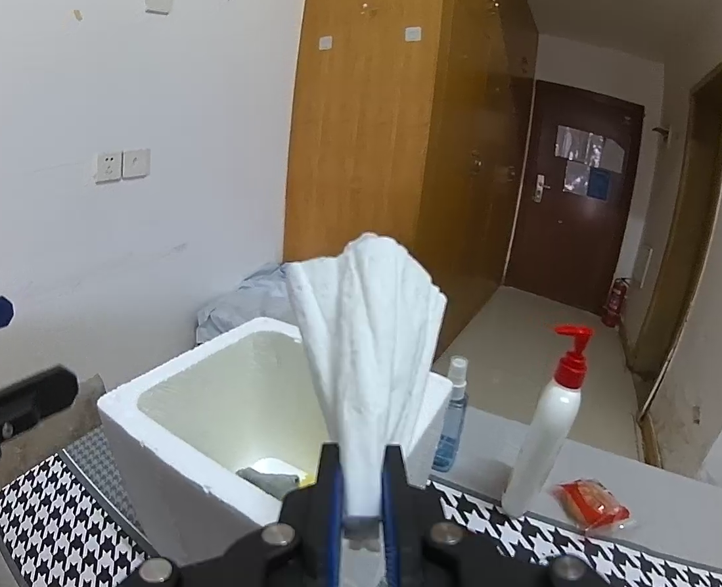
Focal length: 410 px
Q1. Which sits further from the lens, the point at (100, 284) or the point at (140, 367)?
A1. the point at (140, 367)

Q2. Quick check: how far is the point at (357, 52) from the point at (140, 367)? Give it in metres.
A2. 1.37 m

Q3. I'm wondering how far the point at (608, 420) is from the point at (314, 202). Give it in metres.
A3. 1.84 m

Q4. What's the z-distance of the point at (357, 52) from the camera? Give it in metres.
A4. 1.34 m

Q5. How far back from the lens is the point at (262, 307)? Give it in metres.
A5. 1.38 m

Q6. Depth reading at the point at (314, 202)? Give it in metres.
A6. 1.61 m

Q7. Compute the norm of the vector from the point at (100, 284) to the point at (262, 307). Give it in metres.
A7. 0.57 m

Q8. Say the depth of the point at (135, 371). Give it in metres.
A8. 1.17 m

